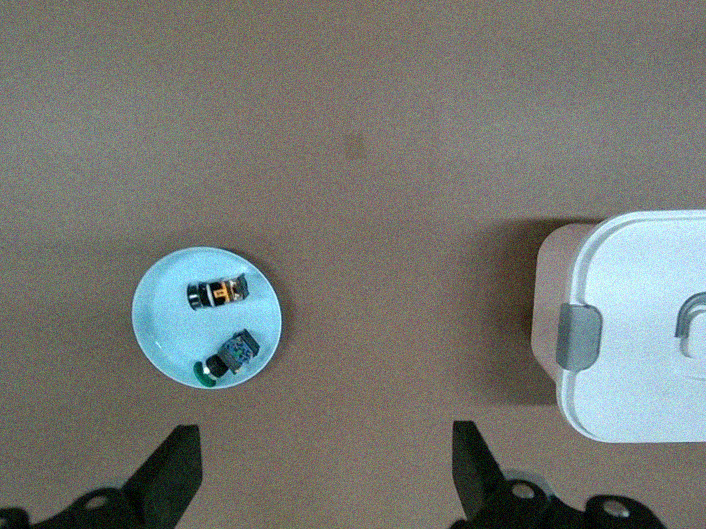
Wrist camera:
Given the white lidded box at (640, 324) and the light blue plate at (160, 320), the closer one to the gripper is the white lidded box.
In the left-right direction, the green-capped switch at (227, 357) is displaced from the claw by 14.9 cm to the left.
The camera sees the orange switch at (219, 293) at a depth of 50.5 cm.
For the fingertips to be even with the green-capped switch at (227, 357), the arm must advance 35.3 cm.
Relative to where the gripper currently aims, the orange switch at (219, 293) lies 15.3 cm to the left and 0.3 cm up.
